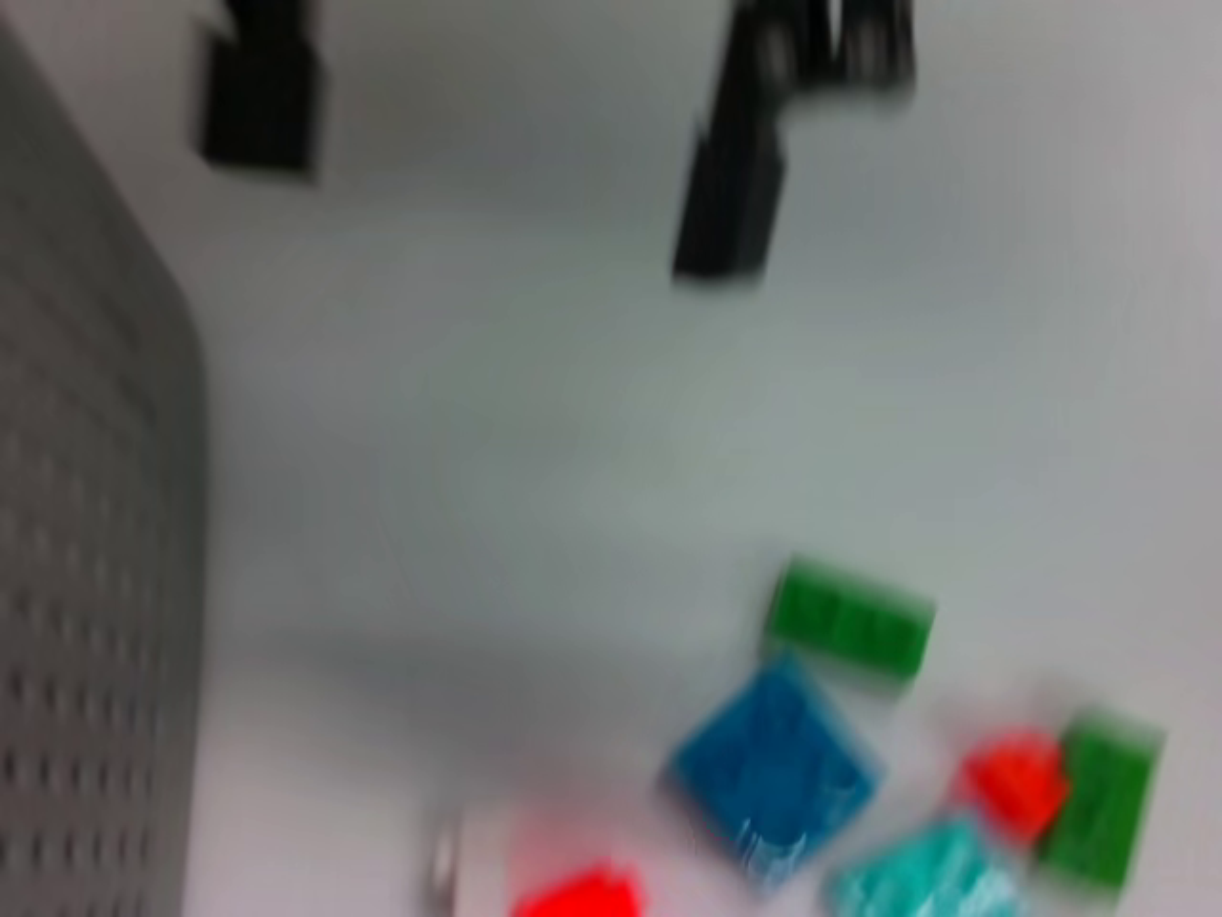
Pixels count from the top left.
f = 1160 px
If a printer prints this photo starting from its bottom edge, which of the green block near column 854, row 619 or the blue block near column 778, row 774 gets printed first?
=> The blue block.
Would pushing the blue block near column 778, row 774 away from the bright red block near column 1012, row 778 send it rightward in this image?
=> No.
In top-left-origin pixel coordinates, would checking whether the y of the bright red block near column 1012, row 778 exceeds the y of the green block near column 854, row 619 return true?
=> Yes.
If the camera image is displayed rotated a half-turn, which side, left or right, would the blue block near column 778, row 774 be on relative to the bright red block near column 1012, row 778?
=> Right.
